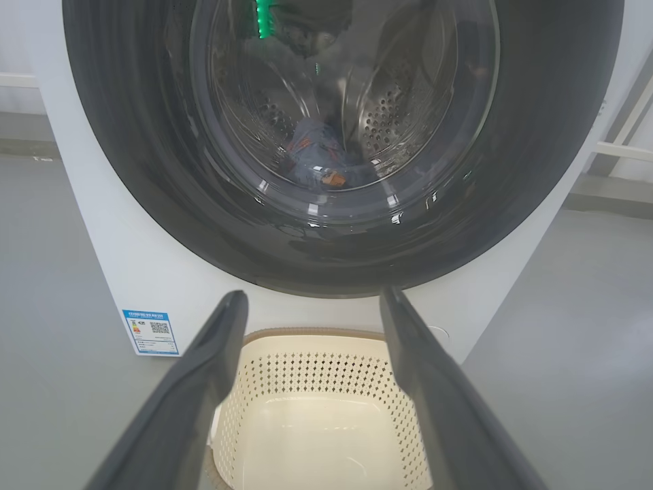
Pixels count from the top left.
What's the z-distance of the spot at (549, 28) from the camera?
(a) 61.8 cm
(b) 134.2 cm
(c) 28.5 cm
c
Please verify whether the lens is less than 100 cm from the spot at (79, 318).
(a) Yes
(b) No
a
What's the camera's distance to the spot at (116, 279)?
(a) 31.8 cm
(b) 45.3 cm
(c) 22.3 cm
b
Please compute the straight-line distance between the spot at (581, 323) and the spot at (499, 248).
(a) 190.0 cm
(b) 126.3 cm
(c) 83.9 cm
(d) 55.7 cm
d
What distance separates the spot at (127, 318) from the camera?
(a) 110.3 cm
(b) 50.1 cm
b
How far away does the spot at (581, 323) sit from the point where this was shot?
(a) 166.2 cm
(b) 115.0 cm
(c) 240.2 cm
(d) 79.6 cm
d
Between the spot at (499, 248) and the spot at (6, 62), which is further from where the shot was taken?
(a) the spot at (499, 248)
(b) the spot at (6, 62)
b
How far are the spot at (116, 279) and the spot at (127, 318) from each other?
(a) 4.4 cm
(b) 8.3 cm
(c) 2.3 cm
(d) 1.2 cm
b
